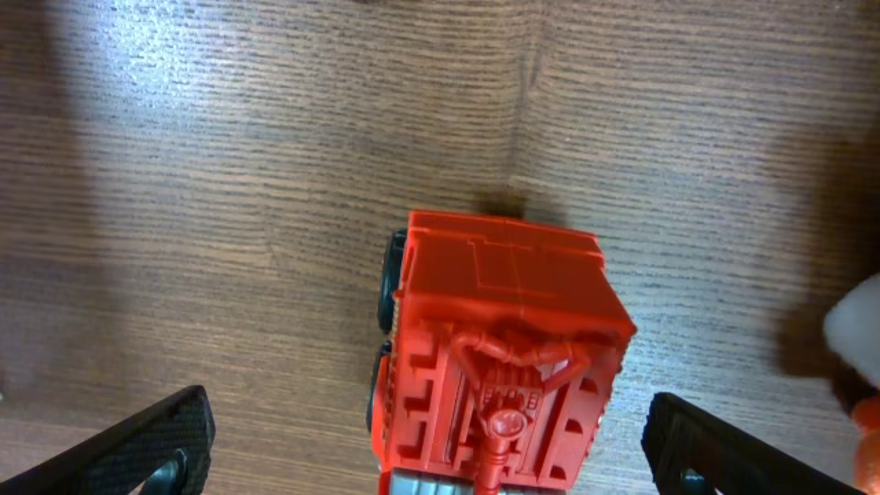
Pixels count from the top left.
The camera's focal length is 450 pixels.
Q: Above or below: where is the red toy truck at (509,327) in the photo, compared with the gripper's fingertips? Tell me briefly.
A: The red toy truck at (509,327) appears above the gripper's fingertips in the photo.
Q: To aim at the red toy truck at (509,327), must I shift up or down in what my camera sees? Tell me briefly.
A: Up from the camera's view.
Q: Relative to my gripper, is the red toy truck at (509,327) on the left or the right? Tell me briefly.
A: Right.
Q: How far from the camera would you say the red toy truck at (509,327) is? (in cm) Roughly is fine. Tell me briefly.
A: 8 centimeters, roughly.
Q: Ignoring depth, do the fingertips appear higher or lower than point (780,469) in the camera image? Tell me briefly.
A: The fingertips are higher in the camera image.
